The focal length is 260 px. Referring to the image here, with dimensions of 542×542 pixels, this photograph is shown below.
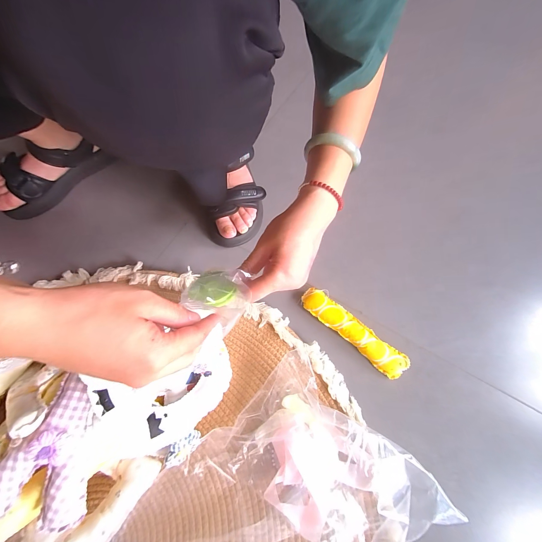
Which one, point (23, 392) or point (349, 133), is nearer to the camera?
point (349, 133)

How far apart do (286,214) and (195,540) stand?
0.44 metres

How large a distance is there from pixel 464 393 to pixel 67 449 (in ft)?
1.87

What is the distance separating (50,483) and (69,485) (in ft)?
0.07

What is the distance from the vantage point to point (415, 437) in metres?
0.40

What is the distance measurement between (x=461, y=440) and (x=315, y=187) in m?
0.45

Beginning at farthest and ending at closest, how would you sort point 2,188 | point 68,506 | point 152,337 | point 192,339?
point 2,188, point 68,506, point 192,339, point 152,337

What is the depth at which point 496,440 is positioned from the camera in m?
0.41

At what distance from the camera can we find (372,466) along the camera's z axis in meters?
0.35

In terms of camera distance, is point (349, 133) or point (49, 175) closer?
point (349, 133)

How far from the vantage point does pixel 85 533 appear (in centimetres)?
30.8

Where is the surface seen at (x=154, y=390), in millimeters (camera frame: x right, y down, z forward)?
(-161, 165, 362)

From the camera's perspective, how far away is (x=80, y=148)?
0.50m

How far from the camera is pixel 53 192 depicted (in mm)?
515

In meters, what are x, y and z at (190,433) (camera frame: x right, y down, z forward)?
(-0.111, 0.222, 0.359)

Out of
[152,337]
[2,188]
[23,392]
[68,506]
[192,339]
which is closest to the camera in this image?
[152,337]

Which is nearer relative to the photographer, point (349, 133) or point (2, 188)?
point (349, 133)

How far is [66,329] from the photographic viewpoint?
0.17 m

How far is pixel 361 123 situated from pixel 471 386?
44.9 centimetres

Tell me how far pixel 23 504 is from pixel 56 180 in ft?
1.70

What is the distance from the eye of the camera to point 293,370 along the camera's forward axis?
0.42 metres

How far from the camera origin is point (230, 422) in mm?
399

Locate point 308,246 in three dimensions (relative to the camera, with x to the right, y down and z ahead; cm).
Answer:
(4.1, -2.7, 28.8)
